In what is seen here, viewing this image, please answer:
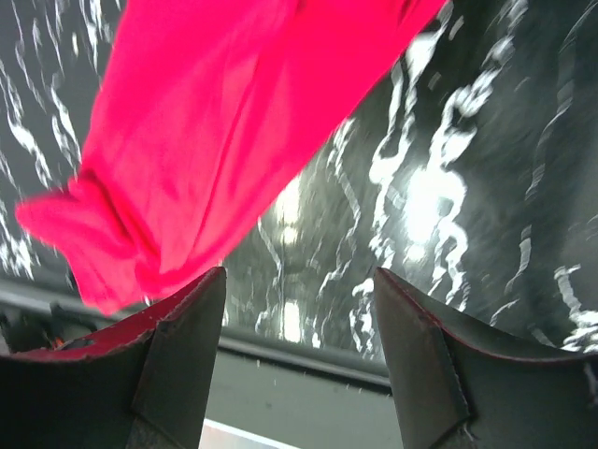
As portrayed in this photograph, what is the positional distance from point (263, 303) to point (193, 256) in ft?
0.258

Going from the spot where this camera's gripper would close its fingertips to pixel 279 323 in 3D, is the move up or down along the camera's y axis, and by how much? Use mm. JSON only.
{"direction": "down", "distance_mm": 72}

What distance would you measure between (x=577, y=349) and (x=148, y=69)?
0.384 m

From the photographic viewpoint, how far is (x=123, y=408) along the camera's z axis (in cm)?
6.6

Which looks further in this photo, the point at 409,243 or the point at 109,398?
the point at 409,243

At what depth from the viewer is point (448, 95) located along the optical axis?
22.8 cm

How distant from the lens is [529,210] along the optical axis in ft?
0.792

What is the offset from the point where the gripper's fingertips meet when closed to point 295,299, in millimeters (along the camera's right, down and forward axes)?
(-5, 46, 186)

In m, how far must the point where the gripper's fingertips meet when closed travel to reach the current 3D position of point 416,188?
0.145

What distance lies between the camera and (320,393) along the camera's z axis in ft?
1.231

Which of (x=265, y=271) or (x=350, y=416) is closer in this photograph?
(x=265, y=271)

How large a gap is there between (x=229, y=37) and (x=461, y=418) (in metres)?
0.250

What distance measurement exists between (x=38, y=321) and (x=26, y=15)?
358mm

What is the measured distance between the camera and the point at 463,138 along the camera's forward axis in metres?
0.236

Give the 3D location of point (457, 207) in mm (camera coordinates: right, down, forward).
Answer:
(108, -15, 255)

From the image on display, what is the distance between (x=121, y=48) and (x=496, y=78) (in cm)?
26.2

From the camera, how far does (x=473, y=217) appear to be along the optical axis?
255 mm

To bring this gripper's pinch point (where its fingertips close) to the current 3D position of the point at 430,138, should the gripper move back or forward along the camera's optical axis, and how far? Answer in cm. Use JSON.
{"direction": "forward", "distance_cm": 9.3}

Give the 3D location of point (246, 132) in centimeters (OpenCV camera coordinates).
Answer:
(-4.2, -7.1, 26.9)

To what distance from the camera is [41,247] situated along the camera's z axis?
0.416 m

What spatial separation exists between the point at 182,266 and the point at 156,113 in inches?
5.47

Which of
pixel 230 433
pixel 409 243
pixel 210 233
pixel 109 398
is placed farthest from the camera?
pixel 230 433

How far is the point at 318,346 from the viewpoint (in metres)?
0.352

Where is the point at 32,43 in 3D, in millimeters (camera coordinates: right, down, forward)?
(-228, -156, 305)

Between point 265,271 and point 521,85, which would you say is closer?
point 521,85

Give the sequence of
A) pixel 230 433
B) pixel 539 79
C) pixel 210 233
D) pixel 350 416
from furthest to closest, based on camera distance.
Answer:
pixel 230 433
pixel 350 416
pixel 210 233
pixel 539 79

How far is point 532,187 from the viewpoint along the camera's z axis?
9.26 inches
